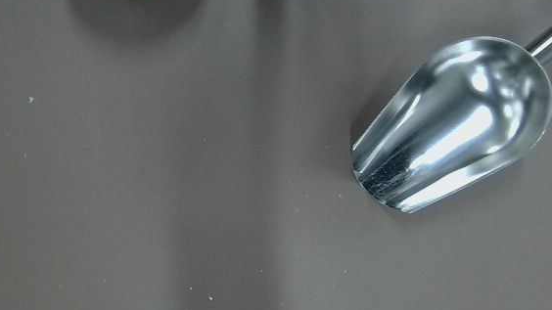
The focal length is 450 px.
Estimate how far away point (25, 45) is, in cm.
42.3
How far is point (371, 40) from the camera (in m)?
0.377
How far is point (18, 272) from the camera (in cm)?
42.4
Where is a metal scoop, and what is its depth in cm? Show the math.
Position in the image: (468, 115)
Edges: (431, 57), (489, 174)
Size in the image = sqrt((489 - 431)^2 + (174 - 57)^2) = 131 px
True size ≈ 9.9 cm
Distance = focal length * true size / size in the image = 450 * 9.9 / 131 = 34.0 cm
